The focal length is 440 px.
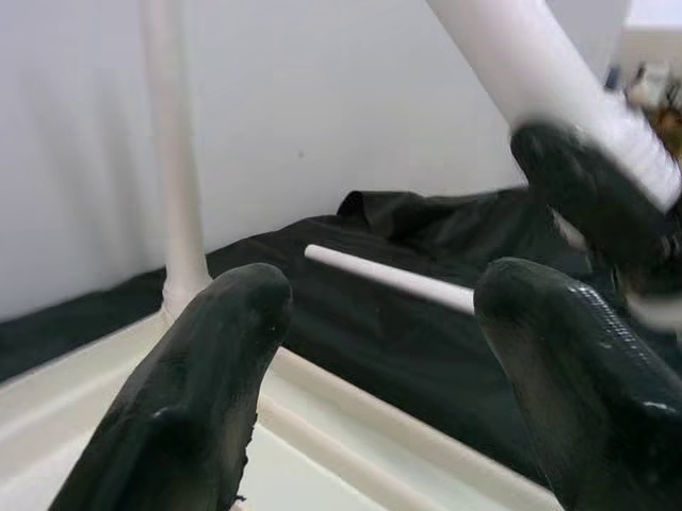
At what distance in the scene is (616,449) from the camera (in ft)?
0.19

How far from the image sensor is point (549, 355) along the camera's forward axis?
0.234 ft

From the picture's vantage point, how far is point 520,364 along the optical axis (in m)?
0.08

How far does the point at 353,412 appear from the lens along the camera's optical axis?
1.146 feet

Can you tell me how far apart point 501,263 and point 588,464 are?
43 mm

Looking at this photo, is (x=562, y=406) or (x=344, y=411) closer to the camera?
(x=562, y=406)

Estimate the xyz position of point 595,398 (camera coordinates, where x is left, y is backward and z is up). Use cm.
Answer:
(-3.5, -6.1, -2.1)

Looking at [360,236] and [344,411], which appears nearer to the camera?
[344,411]

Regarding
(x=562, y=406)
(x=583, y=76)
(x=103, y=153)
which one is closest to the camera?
(x=562, y=406)

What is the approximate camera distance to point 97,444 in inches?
2.23

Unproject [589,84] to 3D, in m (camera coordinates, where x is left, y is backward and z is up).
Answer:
(-0.112, -0.197, 0.077)

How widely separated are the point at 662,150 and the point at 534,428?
176mm

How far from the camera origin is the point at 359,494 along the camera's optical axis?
0.962ft

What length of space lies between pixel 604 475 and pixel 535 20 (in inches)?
7.88

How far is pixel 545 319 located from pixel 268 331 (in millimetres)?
51

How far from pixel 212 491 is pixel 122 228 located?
0.56 metres

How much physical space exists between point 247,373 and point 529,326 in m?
0.05

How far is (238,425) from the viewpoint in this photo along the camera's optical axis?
7.1 centimetres

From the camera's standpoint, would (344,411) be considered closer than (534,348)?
No

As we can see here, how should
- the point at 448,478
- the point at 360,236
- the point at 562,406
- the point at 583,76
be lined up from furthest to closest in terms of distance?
the point at 360,236 > the point at 448,478 > the point at 583,76 > the point at 562,406

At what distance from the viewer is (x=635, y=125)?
0.19 m

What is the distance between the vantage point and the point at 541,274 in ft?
0.27

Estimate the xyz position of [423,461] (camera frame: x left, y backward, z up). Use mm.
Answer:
(-55, -308, -149)
